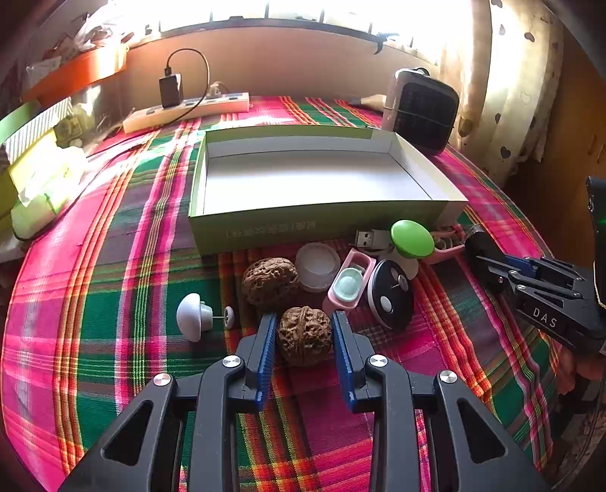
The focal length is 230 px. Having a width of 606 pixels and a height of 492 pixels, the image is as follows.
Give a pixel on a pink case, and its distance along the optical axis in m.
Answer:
(350,284), 0.126 m

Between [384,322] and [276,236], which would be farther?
[276,236]

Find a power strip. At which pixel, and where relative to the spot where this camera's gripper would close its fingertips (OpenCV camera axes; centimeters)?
(184, 107), offset (-21.3, -30.5, 18.6)

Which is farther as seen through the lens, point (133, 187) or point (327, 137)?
point (327, 137)

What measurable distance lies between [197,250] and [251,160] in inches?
5.05

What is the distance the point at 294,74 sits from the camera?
464 millimetres

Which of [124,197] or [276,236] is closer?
[276,236]

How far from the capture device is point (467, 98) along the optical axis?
1.135 ft

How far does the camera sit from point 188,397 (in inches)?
2.41

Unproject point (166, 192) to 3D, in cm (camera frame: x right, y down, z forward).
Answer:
(-13.2, -6.3, 19.3)

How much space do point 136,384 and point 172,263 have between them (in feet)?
0.280

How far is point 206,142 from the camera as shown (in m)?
0.214

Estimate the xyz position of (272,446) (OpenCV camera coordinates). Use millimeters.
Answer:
(-15, 93, 86)

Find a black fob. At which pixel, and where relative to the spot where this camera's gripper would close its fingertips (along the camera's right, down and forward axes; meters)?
(390, 295), offset (0.050, -0.013, -0.005)

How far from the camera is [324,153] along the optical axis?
258 millimetres

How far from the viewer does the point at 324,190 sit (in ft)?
0.689

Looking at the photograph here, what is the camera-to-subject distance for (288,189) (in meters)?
0.205

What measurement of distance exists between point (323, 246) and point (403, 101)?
0.917 feet

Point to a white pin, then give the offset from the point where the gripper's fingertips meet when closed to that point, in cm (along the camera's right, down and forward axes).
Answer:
[196,316], offset (-5.1, -0.6, -2.8)

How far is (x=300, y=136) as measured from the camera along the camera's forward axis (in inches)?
9.52

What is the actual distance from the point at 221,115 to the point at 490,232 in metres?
0.448

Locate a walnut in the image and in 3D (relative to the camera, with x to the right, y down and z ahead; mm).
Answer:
(303,335), at (1, 36, 105)

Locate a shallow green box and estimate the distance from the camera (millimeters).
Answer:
(264, 227), 144 millimeters
